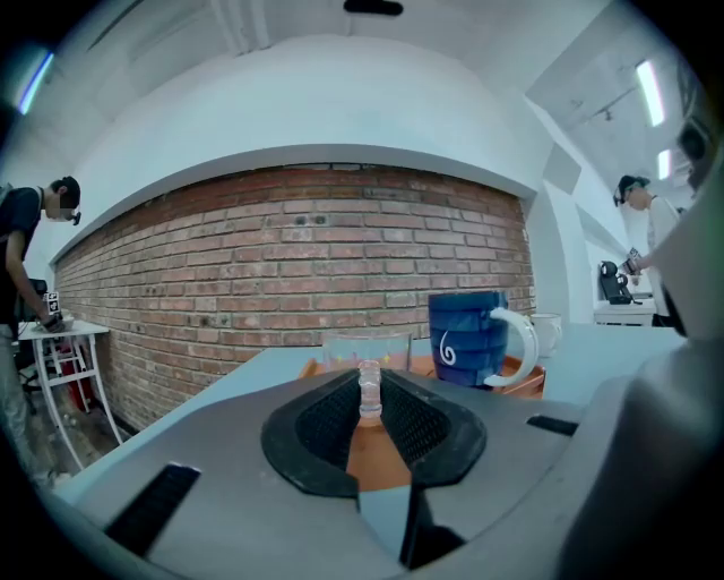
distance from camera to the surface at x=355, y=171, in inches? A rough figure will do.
Roughly 24 in

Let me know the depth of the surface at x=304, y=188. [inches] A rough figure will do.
Roughly 23 in

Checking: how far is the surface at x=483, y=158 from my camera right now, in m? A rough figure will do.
Roughly 0.54 m

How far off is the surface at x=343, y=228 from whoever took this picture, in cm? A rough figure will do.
Roughly 58 cm

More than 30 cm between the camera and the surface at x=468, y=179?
Yep

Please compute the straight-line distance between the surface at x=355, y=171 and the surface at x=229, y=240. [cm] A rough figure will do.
Roughly 55 cm

